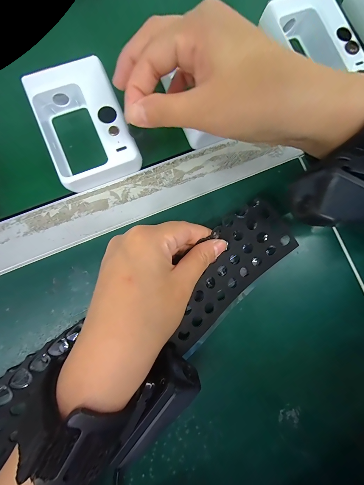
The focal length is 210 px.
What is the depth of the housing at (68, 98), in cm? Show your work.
Endpoints: (60, 64), (107, 183)
Real size ≈ 10.5 cm
Size in pixels = √((107 - 60)² + (183 - 64)²) = 128 px
Depth = focal length · real size / size in pixels = 210 · 10.5 / 128 = 17.2 cm
